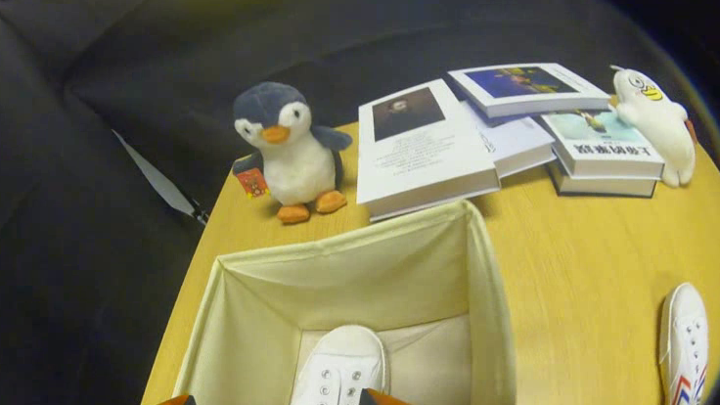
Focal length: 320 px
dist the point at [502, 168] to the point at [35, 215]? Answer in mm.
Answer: roughly 900 mm
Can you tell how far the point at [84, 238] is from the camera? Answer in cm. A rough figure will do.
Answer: roughly 56 cm
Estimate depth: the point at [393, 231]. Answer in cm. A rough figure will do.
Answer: roughly 20 cm
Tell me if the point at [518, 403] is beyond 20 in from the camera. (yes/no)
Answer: no
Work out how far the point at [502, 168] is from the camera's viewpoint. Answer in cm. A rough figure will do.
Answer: roughly 38 cm
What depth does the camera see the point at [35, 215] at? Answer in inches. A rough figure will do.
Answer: roughly 18 in
